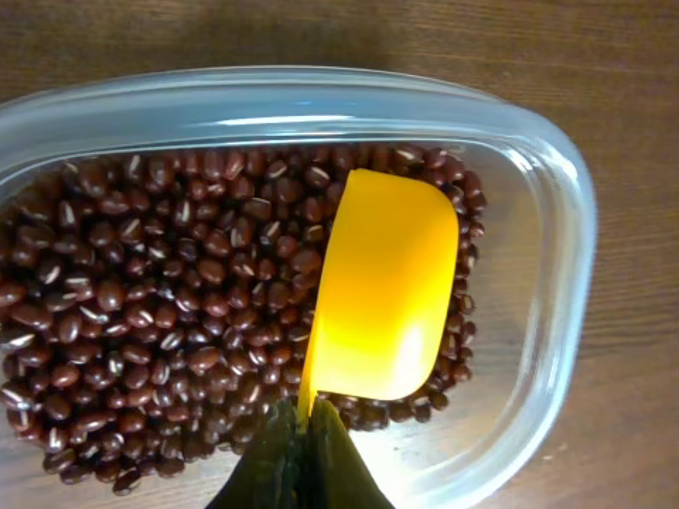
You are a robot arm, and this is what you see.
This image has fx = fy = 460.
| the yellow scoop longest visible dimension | 54 mm |
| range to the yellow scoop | 103 mm |
